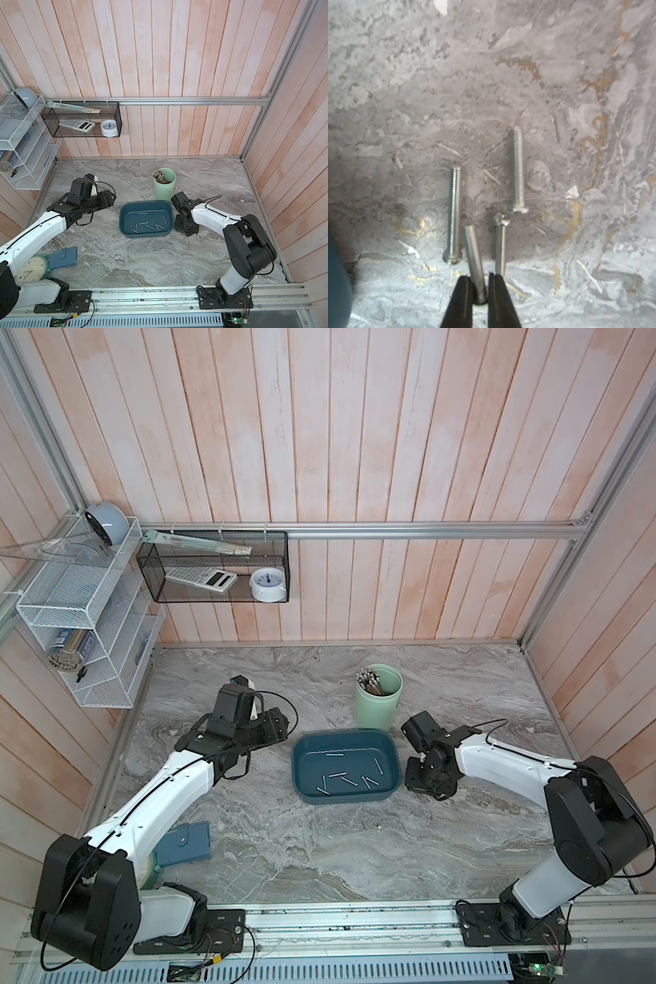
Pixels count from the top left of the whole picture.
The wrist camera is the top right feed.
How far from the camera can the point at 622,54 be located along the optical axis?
82 mm

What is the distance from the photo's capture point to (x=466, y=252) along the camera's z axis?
10.1cm

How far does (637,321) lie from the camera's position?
11.9cm

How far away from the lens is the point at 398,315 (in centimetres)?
11.8

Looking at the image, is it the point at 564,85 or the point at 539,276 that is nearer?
the point at 564,85

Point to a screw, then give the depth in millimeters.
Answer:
(473, 253), 100 millimeters

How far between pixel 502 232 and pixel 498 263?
0.016 m

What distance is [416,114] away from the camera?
0.088 m

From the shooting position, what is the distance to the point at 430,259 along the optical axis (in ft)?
0.353

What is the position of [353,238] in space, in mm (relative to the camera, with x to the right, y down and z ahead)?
(-68, 34, 104)

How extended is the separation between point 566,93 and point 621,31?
0.086ft

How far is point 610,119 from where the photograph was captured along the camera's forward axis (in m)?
0.089

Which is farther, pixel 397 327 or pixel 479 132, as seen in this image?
pixel 397 327

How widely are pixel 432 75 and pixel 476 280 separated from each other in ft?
0.271

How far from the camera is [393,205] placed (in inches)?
3.89

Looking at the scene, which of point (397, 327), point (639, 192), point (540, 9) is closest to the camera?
point (540, 9)

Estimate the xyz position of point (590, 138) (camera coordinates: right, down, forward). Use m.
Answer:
(0.040, -0.010, 0.091)

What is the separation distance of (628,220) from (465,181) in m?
0.076
